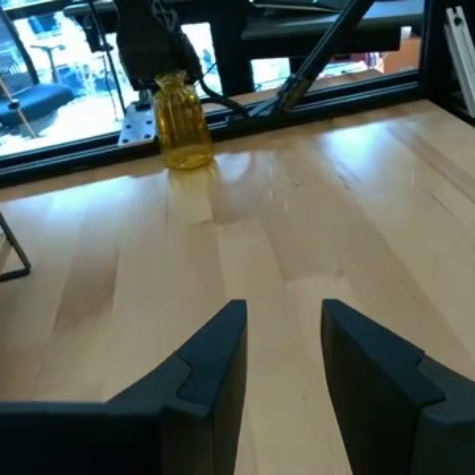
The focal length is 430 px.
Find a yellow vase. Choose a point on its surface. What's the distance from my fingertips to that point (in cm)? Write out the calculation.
Where the fingertips would meet: pixel (282, 316), depth ≈ 11.0 cm
Yellow vase: pixel (178, 111), depth ≈ 48.8 cm
Ahead = object depth − fingertip depth = 48.8 − 11.0 = 37.8 cm
Right of the fingertips ≈ -8.3 cm
Down from the fingertips ≈ -16.8 cm
Straight-line distance = √(ahead² + right² + down²) = √(37.8² + (-8.3)² + (-16.8)²) = 42.2 cm
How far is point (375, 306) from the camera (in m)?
0.305
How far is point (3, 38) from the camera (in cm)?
263.7
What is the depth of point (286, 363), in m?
0.278
